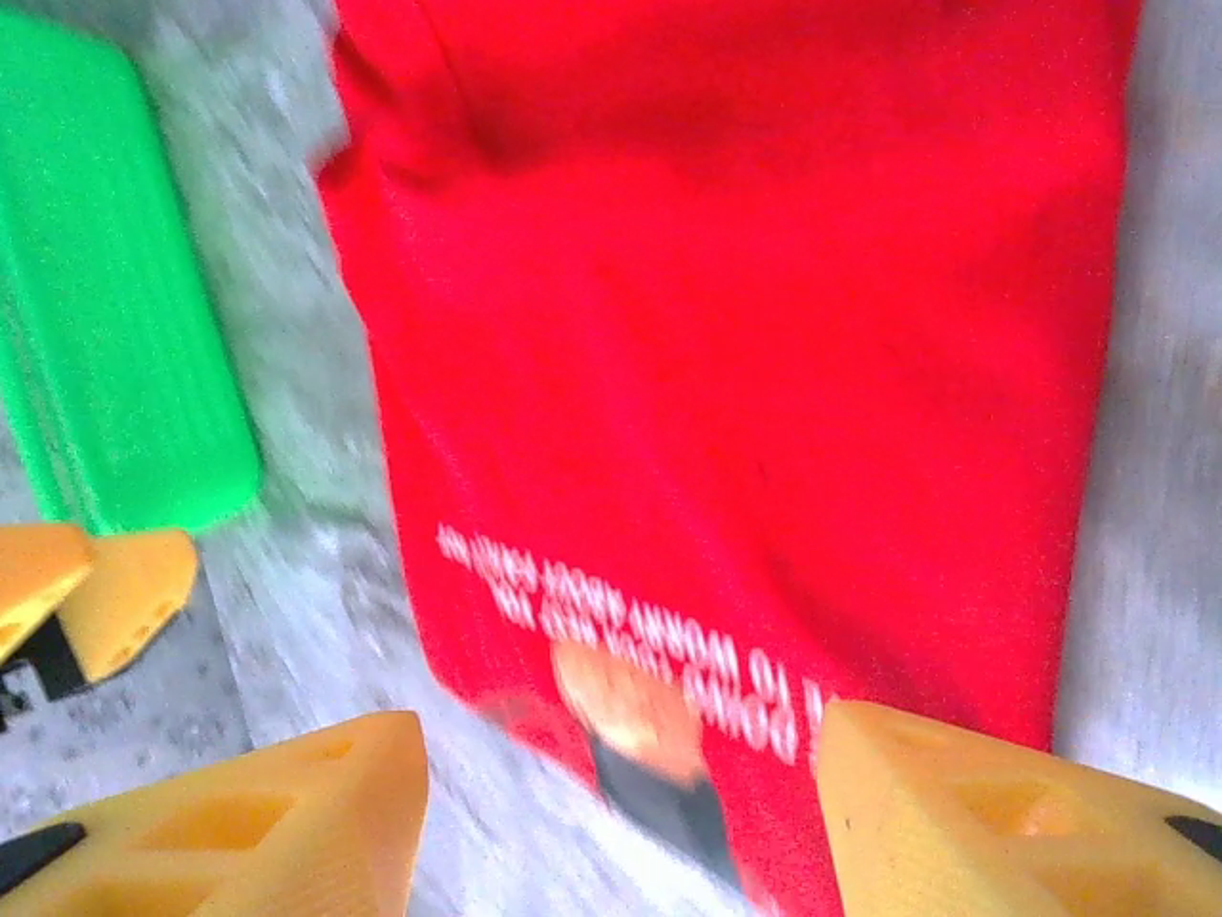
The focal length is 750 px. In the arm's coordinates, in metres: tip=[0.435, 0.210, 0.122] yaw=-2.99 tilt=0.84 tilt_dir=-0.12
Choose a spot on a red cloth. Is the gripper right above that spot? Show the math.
Red cloth: pixel (732, 285)
Where the gripper would land: (925, 561)
Offset right in the image ≈ -0.047 m
Offset up in the image ≈ 0.054 m
Image right, in the arm's axes = (cos(yaw), sin(yaw)) = (cos(-2.99), sin(-2.99)) = (-0.989, -0.151)
Image up, in the arm's axes = (-sin(yaw), cos(yaw)) = (0.151, -0.989)
Move = offset right × image right + offset up × image up = -0.047 × (-0.989, -0.151) + 0.054 × (0.151, -0.989) = (0.055, -0.046) m
Goal = tip + move = (0.435, 0.210) + (0.055, -0.046) = (0.490, 0.164) m
Distance to move = √(0.055² + (-0.046)²) = 0.072 m
Lined up (within 0.02 m)? 0.072 ≥ 0.02, so no
